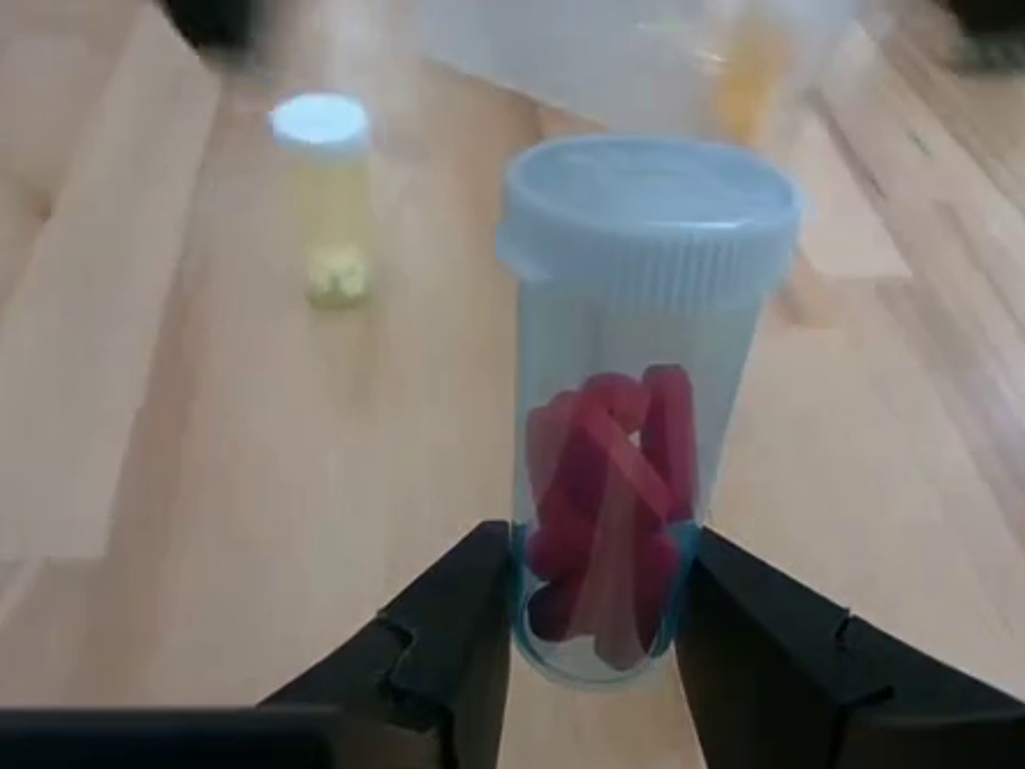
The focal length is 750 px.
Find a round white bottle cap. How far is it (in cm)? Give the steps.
Position in the image: (318, 119)
Edge pixels: (271, 123), (369, 123)
Size in the image = 369 - 271 = 98 px
Actual size ≈ 2.6 cm
Depth = focal length · actual size / size in the image = 750 · 2.6 / 98 = 19.9 cm
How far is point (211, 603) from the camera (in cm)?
18.2
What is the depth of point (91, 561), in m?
0.186
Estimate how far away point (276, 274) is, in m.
0.255
